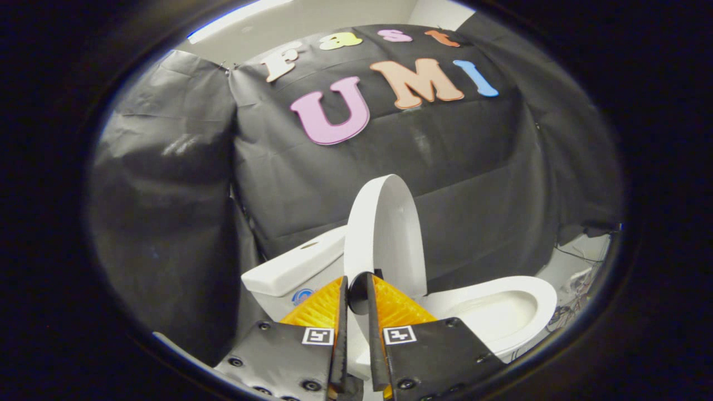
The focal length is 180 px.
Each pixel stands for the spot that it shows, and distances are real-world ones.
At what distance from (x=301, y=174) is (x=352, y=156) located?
21.1cm

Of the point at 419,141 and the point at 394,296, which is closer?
the point at 394,296

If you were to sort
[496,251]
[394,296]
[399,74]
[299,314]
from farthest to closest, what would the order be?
[496,251]
[399,74]
[394,296]
[299,314]

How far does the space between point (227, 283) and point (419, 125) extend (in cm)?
87.1

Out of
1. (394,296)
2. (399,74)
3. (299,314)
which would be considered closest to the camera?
(299,314)

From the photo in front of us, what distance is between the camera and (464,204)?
0.598 m

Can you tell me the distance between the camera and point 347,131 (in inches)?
24.34

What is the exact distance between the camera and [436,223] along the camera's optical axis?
62.1 centimetres

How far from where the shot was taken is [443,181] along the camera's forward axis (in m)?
0.598

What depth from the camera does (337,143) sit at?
635 millimetres

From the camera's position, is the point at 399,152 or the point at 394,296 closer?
the point at 394,296

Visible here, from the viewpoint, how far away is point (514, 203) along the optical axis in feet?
1.845

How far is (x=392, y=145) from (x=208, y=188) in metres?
0.677

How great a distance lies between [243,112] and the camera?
2.039ft

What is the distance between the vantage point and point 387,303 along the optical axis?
0.313 feet

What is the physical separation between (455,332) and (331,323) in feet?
0.202

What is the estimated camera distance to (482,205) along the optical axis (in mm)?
588

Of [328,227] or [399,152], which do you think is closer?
[399,152]

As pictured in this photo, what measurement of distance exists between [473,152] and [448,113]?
0.193m

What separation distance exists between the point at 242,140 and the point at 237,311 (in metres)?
0.773

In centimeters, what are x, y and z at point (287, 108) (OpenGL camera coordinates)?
(-31.4, 49.1, -62.9)

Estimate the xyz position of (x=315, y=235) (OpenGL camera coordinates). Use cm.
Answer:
(-17.4, -12.2, -67.0)

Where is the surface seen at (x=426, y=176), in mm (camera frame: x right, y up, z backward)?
(230, 125, -605)
